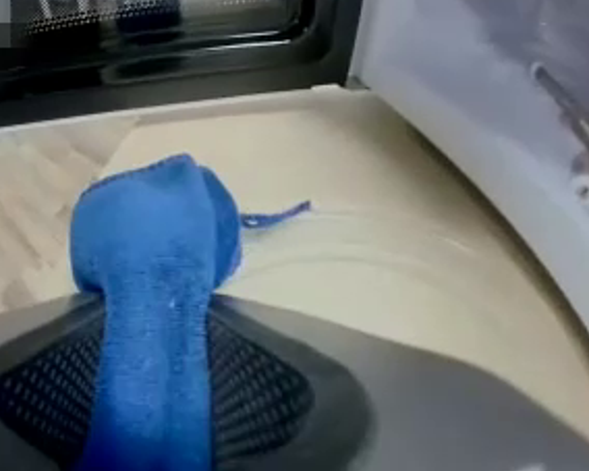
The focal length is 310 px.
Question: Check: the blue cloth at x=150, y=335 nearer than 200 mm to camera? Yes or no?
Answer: yes

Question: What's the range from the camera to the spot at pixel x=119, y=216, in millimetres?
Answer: 93 mm

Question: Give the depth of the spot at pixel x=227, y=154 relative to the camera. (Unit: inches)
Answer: 8 in

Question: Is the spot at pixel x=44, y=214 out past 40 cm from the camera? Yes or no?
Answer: yes

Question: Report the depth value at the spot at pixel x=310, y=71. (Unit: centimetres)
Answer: 22 cm

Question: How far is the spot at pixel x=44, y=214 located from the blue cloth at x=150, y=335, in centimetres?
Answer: 118 cm

